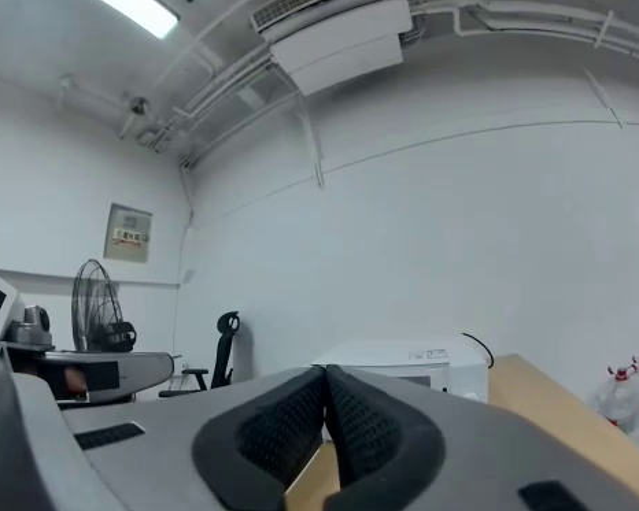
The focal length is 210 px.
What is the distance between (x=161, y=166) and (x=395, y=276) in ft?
9.92

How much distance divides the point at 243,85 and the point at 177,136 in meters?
1.07

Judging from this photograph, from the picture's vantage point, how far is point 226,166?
2319mm

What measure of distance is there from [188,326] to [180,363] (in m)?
0.47

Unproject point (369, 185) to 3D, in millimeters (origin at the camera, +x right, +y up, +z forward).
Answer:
(370, 521, 1482)

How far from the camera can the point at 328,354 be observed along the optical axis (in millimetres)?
653

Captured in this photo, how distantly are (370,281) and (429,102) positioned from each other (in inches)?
60.47

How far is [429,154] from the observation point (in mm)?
1313

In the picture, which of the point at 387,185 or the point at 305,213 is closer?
the point at 387,185

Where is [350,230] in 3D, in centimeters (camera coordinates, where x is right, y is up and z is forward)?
(22.4, 18.0, 149.6)

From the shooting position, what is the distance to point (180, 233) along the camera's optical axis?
2.38m

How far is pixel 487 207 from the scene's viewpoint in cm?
110.0

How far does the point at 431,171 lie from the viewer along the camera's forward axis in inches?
50.95

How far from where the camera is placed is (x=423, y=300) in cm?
120.4

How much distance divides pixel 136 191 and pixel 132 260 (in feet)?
2.74

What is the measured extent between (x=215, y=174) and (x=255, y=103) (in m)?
0.99

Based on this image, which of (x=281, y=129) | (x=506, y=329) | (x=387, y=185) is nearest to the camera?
(x=506, y=329)

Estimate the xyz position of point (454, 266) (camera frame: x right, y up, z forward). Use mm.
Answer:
(835, -65, 1151)

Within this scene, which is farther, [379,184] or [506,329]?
[379,184]

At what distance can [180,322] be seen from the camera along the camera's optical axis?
2.19 meters

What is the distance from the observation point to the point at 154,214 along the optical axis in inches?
83.69

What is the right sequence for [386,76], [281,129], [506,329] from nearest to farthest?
[506,329] → [386,76] → [281,129]
